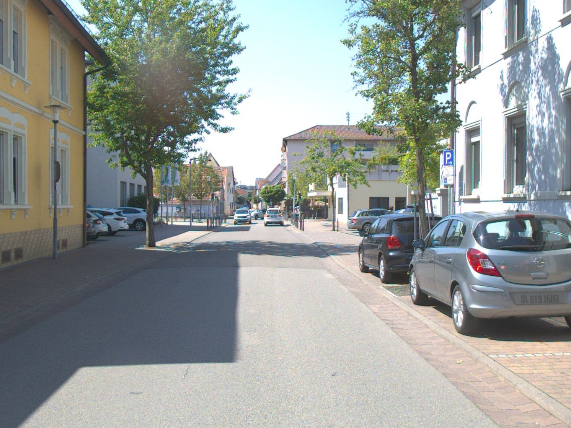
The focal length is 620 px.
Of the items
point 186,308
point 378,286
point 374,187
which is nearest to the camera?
point 186,308

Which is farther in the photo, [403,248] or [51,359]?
[403,248]

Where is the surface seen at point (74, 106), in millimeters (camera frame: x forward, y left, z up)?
(22656, 7768, 3773)

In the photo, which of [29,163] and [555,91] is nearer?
[555,91]

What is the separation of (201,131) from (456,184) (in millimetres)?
14471

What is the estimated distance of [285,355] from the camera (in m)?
7.12

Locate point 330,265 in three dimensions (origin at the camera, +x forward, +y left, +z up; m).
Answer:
(17.93, -1.32, -1.42)

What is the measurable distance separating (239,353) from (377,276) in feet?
25.7

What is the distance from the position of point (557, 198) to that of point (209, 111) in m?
17.1

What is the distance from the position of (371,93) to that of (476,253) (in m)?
5.82

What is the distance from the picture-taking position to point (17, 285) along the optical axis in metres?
14.0

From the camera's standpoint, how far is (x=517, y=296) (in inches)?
288

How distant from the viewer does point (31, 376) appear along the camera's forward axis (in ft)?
22.0

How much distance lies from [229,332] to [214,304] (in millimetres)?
2554

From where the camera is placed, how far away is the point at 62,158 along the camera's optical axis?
21.6 metres

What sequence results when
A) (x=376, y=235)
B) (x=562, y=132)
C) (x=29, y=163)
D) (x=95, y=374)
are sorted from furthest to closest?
(x=29, y=163), (x=376, y=235), (x=562, y=132), (x=95, y=374)

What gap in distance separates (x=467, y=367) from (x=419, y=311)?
108 inches

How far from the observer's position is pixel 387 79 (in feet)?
41.6

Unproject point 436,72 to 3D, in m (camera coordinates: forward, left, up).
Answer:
(12.21, -2.98, 2.67)

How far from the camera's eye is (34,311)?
10.9 metres

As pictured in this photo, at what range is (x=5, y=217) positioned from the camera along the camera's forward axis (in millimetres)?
15618

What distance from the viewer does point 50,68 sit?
20.3 metres

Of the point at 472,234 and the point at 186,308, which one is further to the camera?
the point at 186,308
